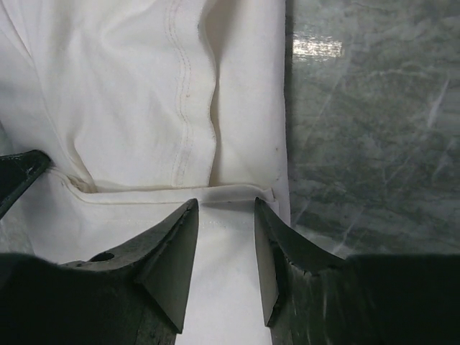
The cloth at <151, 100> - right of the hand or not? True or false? false
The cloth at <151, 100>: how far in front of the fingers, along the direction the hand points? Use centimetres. 4.8 cm
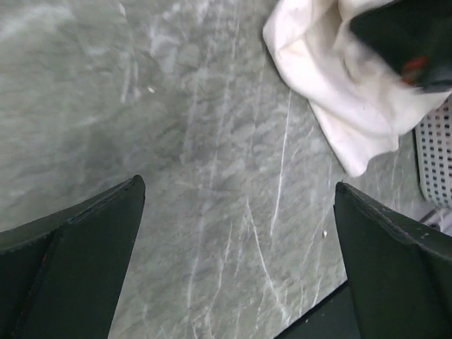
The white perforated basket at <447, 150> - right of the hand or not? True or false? true
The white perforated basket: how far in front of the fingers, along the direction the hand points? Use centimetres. 20.6 cm
